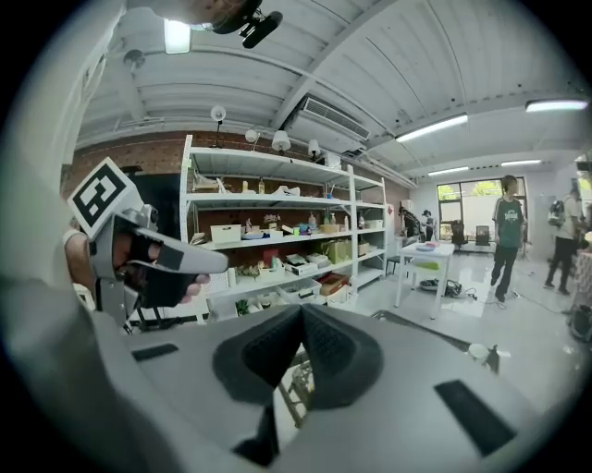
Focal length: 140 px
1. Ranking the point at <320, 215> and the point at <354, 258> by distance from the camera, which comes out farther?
point at <320, 215>
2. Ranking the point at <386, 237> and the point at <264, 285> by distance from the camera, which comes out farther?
point at <386, 237>
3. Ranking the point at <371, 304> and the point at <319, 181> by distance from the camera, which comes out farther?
point at <319, 181>
